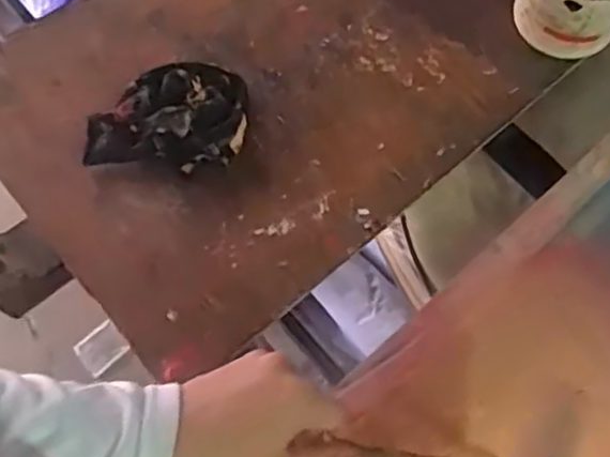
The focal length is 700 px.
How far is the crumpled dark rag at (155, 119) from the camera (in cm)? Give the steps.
Edges: (87, 121), (248, 121)
True span ≈ 15.0 cm
Apparent span = 248 - 87 = 161 px
Distance = focal length × true span / apparent span = 700 × 15.0 / 161 = 65.2 cm
